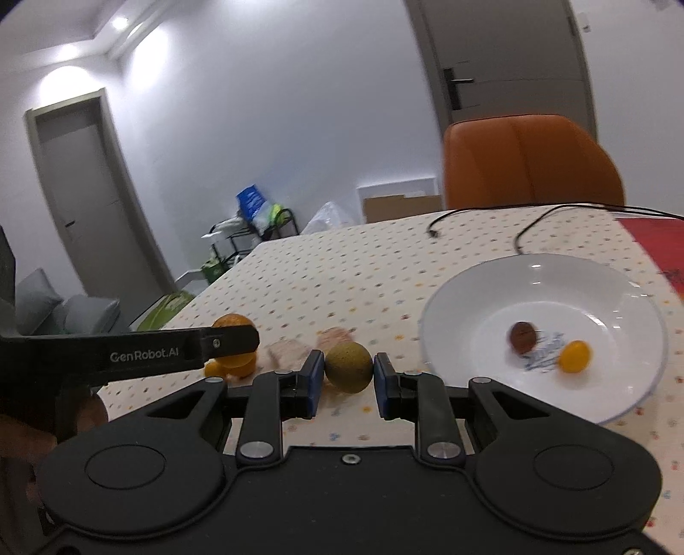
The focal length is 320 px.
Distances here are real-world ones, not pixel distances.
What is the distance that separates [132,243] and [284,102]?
1834mm

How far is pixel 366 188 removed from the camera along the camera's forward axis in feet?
5.932

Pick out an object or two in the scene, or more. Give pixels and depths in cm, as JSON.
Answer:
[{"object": "white bowl", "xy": [470, 294], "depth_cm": 29.1}, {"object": "small yellow fruit", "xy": [574, 355], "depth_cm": 19.1}, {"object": "green-brown round fruit", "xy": [348, 366], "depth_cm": 13.0}, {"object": "brown fruit", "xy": [523, 336], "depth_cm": 22.7}]

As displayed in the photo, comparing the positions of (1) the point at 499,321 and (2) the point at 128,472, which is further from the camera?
(1) the point at 499,321

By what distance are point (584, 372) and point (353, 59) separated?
180.7cm

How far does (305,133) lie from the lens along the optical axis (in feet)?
5.778

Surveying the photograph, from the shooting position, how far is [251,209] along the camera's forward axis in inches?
75.25

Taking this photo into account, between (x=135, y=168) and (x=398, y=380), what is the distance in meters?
3.020

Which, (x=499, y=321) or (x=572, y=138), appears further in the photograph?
(x=572, y=138)

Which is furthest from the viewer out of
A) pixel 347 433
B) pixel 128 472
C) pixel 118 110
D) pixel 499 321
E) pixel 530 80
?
pixel 118 110

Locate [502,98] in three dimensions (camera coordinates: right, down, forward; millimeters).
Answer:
(777, -950, 1314)

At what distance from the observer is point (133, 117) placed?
6.716ft

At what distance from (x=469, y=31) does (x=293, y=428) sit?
1803mm

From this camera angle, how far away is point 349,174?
5.970 ft

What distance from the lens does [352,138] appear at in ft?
5.573

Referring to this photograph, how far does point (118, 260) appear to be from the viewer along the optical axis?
2.215 meters

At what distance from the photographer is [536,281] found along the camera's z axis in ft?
0.929

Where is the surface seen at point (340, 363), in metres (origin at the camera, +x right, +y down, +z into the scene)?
(-0.005, 0.034, 0.132)
